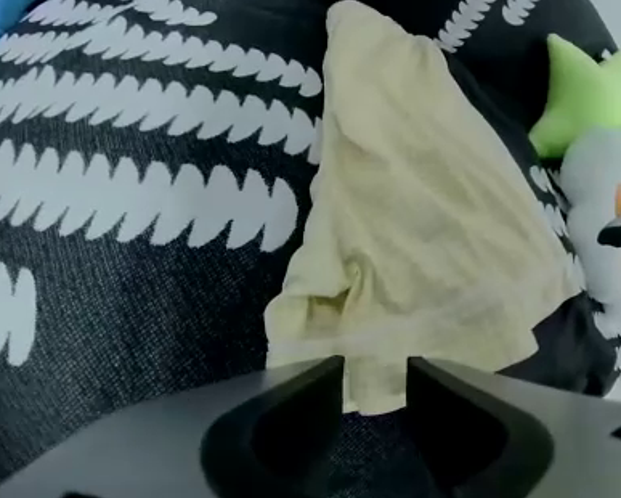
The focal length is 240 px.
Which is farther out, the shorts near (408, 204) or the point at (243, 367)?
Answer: The shorts near (408, 204).
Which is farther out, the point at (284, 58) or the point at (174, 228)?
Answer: The point at (284, 58).
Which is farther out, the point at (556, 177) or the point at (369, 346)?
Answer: The point at (556, 177).
